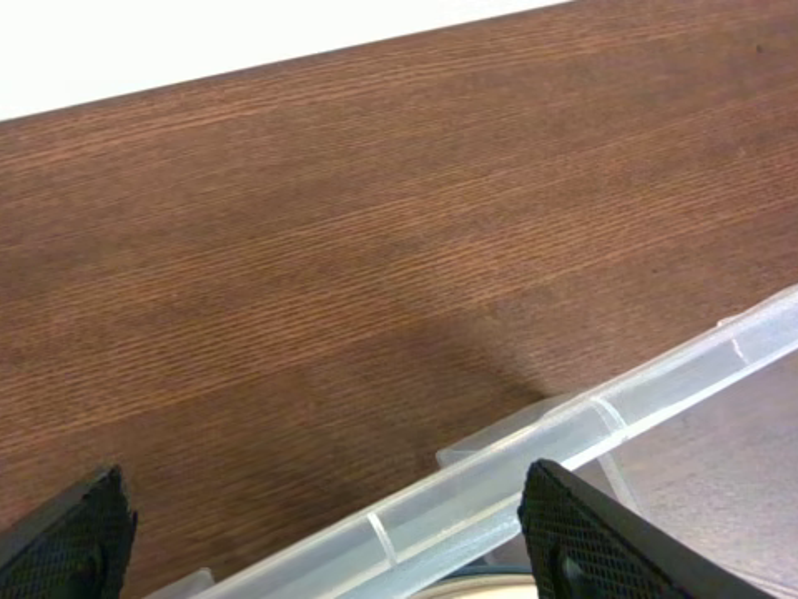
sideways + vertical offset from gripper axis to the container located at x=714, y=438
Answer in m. Right 0.177 metres, down 0.094 metres
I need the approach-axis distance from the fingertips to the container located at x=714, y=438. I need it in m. Approximately 0.124 metres
